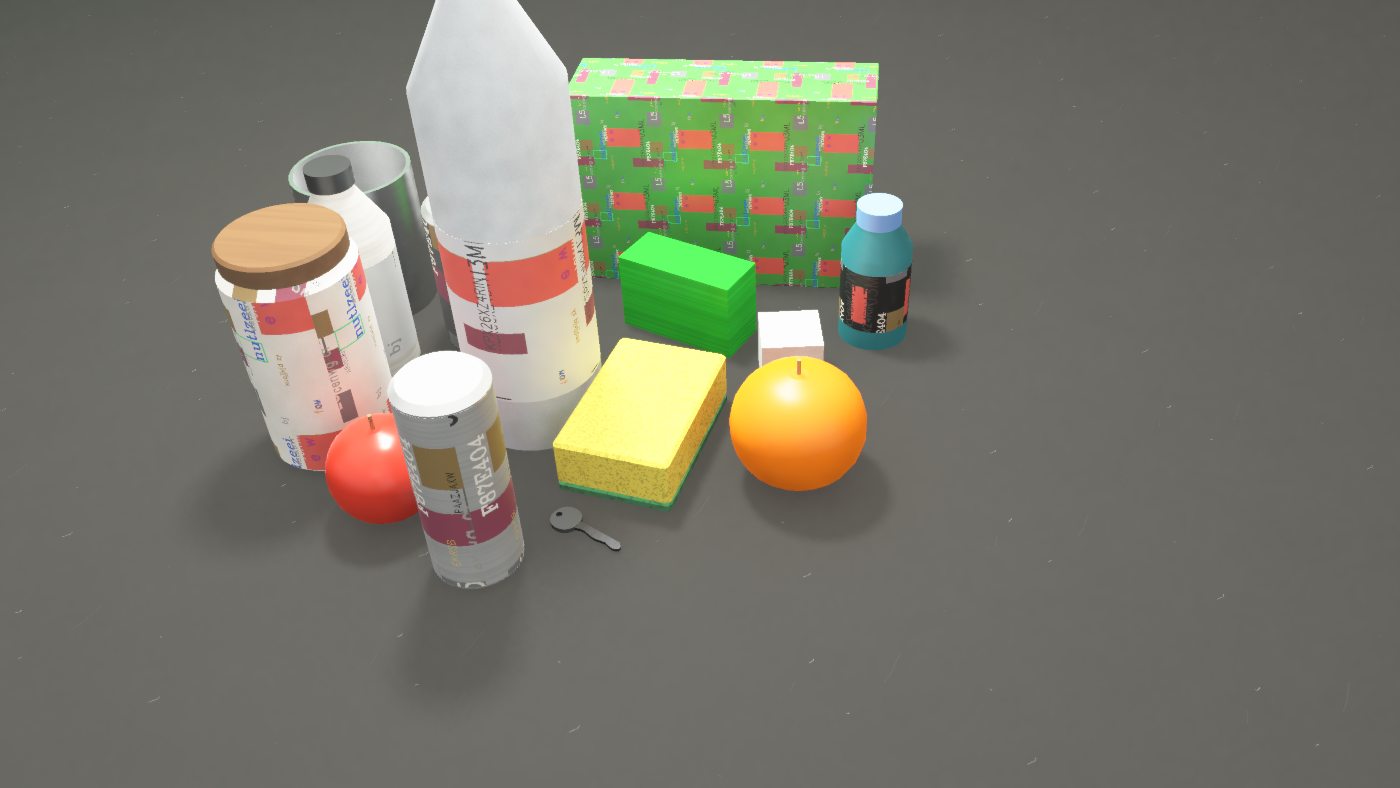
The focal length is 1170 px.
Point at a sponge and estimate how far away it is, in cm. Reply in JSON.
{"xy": [642, 424], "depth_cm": 71.1}
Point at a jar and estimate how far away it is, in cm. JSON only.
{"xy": [302, 325], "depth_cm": 67.1}
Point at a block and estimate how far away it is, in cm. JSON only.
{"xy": [689, 293], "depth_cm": 80.7}
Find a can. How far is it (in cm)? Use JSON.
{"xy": [458, 467], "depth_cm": 60.2}
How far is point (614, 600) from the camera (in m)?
0.652
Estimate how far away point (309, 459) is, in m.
0.733
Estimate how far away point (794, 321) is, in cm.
78.4
